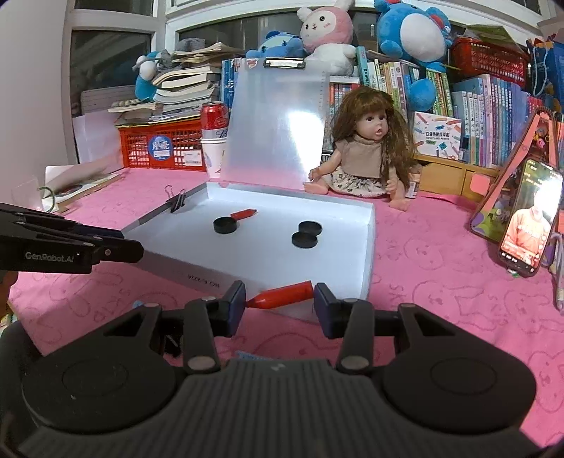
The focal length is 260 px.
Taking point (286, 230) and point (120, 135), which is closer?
point (286, 230)

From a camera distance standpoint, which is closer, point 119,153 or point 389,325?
point 389,325

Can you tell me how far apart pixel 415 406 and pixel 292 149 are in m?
0.56

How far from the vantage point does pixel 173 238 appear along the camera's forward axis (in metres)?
0.35

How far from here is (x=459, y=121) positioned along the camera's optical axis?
455 millimetres

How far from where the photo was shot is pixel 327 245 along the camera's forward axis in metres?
0.34

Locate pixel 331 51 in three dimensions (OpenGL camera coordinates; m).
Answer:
(0.132, 0.435, -0.550)

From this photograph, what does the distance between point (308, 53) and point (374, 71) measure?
8.05 inches

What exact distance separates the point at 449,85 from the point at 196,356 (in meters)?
0.76

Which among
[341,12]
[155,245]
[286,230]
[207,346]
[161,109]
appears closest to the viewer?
[207,346]

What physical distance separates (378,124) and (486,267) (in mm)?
318

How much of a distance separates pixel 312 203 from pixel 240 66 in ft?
1.34

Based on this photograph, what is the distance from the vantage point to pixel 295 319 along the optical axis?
226 mm

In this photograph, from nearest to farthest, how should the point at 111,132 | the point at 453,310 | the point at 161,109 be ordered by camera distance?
the point at 453,310 < the point at 161,109 < the point at 111,132

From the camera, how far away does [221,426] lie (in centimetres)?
3.7

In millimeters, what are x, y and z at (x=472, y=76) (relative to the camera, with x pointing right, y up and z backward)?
(477, 364, -436)

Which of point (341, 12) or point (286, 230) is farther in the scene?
point (341, 12)

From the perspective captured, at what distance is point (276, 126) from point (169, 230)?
0.34 m

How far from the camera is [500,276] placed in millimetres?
262

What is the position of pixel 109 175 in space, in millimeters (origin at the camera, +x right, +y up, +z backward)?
(-483, 138, -626)

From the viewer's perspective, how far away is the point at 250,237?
0.35 m

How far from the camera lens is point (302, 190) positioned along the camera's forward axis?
1.796ft

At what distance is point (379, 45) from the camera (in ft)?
1.66
